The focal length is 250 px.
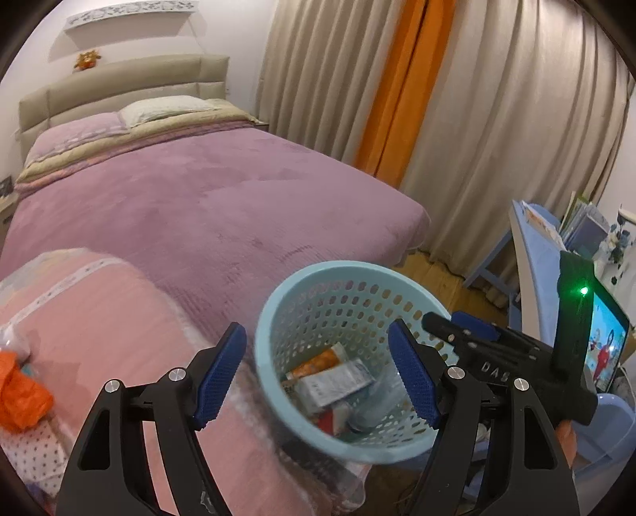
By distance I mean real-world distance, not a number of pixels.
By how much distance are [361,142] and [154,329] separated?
179.3 cm

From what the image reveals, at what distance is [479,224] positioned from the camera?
130.5cm

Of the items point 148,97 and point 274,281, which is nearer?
point 274,281

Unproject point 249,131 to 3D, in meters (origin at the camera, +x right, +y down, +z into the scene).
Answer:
(-0.470, -0.891, 1.441)

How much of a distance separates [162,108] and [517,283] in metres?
2.599

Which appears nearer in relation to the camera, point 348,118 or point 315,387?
point 315,387

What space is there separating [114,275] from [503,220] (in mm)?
1731

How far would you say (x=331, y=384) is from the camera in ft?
1.133

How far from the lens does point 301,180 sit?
0.953 metres

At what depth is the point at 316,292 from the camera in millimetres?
335

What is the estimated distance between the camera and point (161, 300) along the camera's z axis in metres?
0.203

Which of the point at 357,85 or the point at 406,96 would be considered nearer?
the point at 406,96

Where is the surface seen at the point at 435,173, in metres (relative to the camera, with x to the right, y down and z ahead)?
(0.756, -0.584, 1.389)

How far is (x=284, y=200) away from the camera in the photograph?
79.4cm

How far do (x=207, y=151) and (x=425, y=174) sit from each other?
131.0 cm

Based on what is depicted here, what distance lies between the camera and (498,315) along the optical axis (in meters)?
1.406

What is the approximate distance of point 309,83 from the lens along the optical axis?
161.8cm
